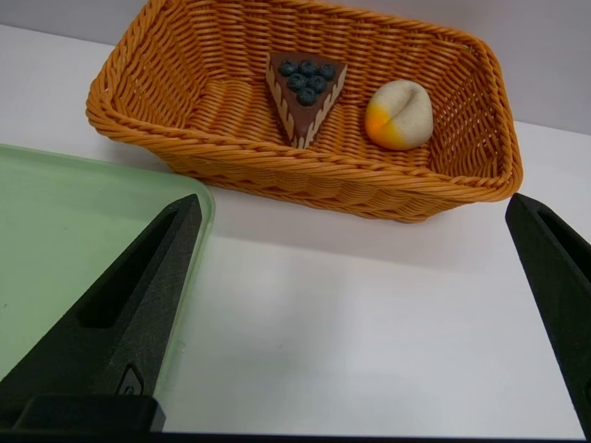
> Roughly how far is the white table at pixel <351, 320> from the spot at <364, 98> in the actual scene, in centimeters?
22.5 cm
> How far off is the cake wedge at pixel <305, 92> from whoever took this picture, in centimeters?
32.8 cm
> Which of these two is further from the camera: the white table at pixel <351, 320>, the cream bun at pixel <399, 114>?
the cream bun
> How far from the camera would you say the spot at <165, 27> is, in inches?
13.2 in
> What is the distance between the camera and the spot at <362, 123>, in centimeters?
38.8 cm
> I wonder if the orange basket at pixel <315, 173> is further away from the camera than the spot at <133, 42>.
nope
